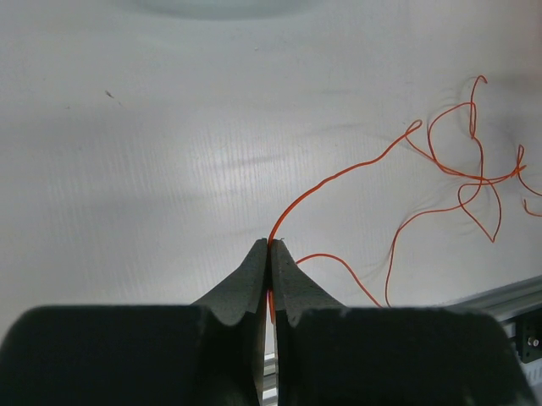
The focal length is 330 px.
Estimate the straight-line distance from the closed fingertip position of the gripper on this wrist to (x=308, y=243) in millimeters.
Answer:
201

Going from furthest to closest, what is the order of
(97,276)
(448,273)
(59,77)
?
(448,273), (97,276), (59,77)

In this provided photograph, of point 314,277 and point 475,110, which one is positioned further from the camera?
point 475,110

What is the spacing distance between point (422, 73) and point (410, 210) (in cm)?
15.2

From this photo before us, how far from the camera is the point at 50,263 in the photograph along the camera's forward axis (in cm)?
27.6

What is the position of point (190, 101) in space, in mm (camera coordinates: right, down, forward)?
(-72, -95, 293)

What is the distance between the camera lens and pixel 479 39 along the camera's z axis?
379 millimetres

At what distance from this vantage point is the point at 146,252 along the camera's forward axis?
298 mm

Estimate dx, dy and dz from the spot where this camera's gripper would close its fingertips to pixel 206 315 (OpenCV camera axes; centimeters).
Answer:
(-0.5, -0.6, -11.5)

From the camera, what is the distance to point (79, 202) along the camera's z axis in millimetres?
276

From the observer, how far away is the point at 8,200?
261 millimetres

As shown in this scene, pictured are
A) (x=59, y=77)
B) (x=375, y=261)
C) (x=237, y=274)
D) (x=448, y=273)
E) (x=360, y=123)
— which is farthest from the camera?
(x=448, y=273)

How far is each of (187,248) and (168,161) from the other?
0.265 ft

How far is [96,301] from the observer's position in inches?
11.46

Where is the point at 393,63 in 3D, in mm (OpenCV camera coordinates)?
(128, -154, 349)

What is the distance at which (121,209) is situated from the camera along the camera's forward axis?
28.7cm

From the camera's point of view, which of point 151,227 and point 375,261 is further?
point 375,261

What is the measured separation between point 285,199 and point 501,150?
0.29 metres

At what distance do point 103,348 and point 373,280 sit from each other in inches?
14.81

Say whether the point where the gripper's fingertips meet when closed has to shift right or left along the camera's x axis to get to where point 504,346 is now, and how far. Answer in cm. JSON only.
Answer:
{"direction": "right", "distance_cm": 2.3}

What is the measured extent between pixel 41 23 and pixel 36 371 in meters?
0.32

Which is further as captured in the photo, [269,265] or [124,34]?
[124,34]

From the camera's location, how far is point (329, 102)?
1.092 ft

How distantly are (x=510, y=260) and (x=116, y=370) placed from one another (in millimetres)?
532

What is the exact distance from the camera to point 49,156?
26.6 cm

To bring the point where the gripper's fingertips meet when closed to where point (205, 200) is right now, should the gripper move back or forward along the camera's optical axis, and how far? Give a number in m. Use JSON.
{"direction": "forward", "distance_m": 0.158}

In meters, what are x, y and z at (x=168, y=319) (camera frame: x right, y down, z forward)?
(-0.010, 0.011, 0.032)
